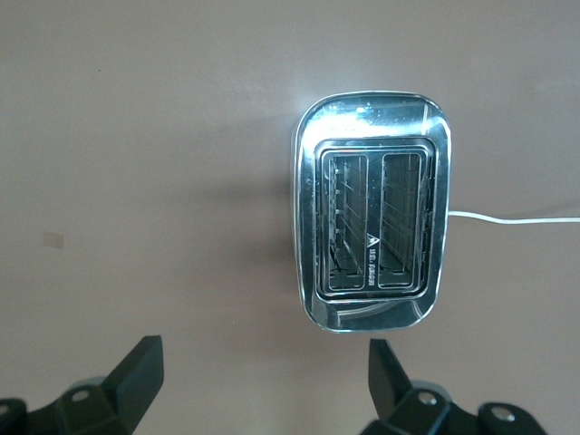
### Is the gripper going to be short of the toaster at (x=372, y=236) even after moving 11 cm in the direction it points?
yep

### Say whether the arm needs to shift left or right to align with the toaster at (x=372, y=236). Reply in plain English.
The toaster at (x=372, y=236) lies to the gripper's right.

